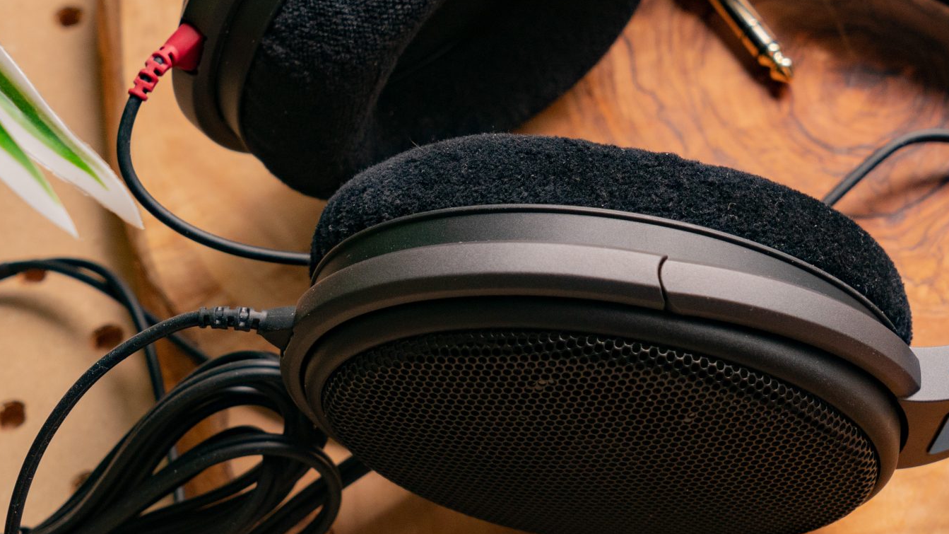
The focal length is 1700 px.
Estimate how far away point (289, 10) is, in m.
0.303
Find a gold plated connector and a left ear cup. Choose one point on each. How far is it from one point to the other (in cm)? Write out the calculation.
Gold plated connector: pixel (731, 5), depth ~ 38.3 cm
Left ear cup: pixel (617, 194), depth ~ 27.8 cm
Gap in the image plane ~ 5.0 cm
Depth gap = 38.3 - 27.8 = 10.5 cm
Distance = sqrt(gap in the image plane**2 + depth gap**2) = sqrt(5.0**2 + 10.5**2) = 11.6 cm
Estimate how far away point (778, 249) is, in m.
0.277
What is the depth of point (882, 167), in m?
0.373
